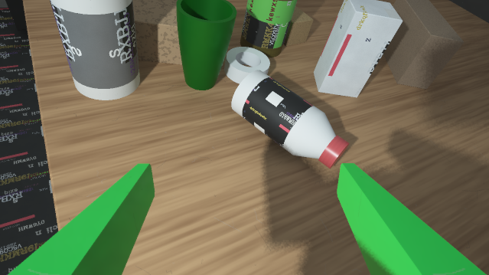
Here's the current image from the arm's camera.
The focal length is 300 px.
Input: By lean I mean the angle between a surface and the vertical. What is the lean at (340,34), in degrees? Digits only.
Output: 0
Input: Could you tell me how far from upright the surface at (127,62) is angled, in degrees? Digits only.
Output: 0
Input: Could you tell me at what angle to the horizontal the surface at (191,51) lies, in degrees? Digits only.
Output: 83
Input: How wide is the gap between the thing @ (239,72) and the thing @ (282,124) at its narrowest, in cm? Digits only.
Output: 2.5
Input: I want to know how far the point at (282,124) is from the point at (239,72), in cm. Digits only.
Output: 11.0
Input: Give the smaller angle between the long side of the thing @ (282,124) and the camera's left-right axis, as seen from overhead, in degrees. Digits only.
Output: 41
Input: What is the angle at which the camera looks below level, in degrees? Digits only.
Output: 47
